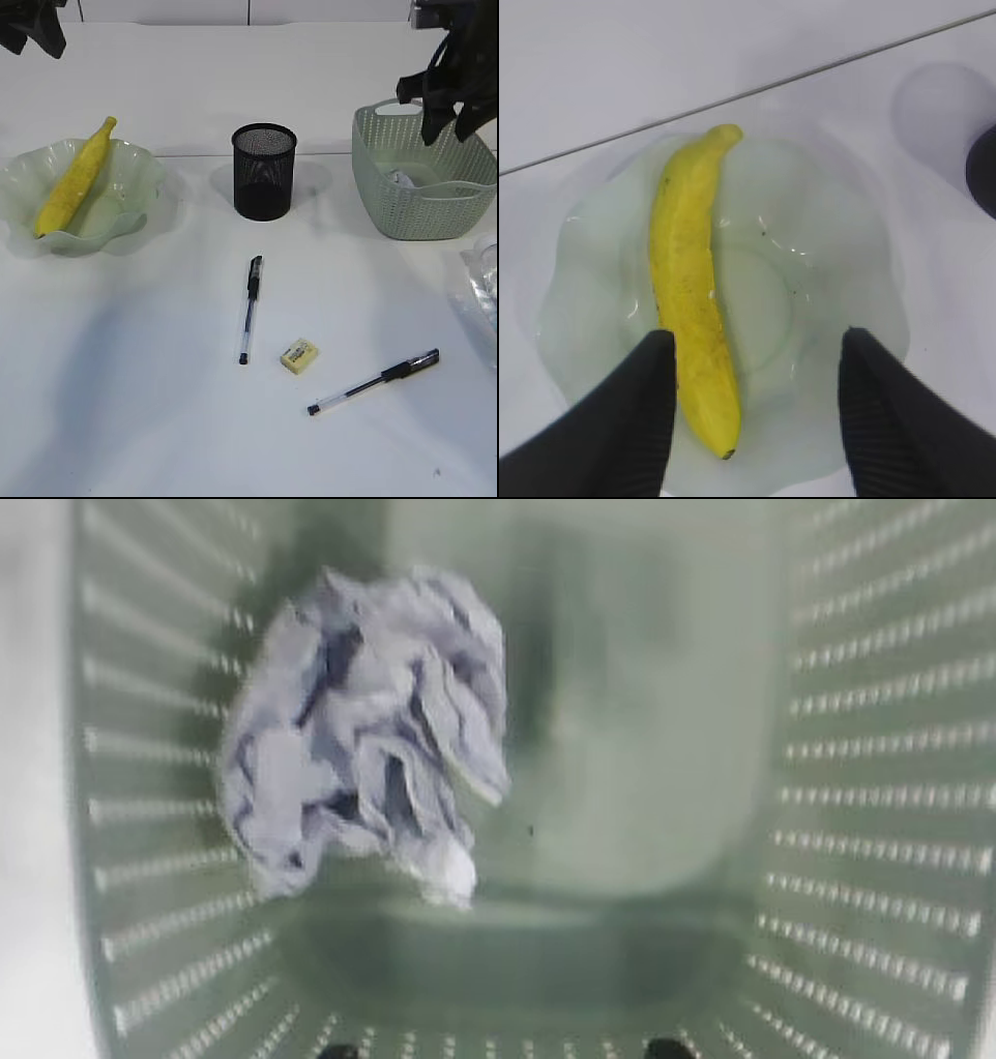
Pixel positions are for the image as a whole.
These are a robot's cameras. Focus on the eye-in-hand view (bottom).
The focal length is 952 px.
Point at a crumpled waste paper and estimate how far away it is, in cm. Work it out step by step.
Pixel: (367, 731)
Edges: (227, 726), (502, 740)
Apparent span = sqrt((502 - 227)^2 + (740 - 726)^2) = 275 px
Real span ≈ 6.1 cm
Depth = focal length * real span / apparent span = 952 * 6.1 / 275 = 21.1 cm
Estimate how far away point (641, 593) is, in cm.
24.6
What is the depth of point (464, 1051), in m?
0.243
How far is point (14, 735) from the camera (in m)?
0.242
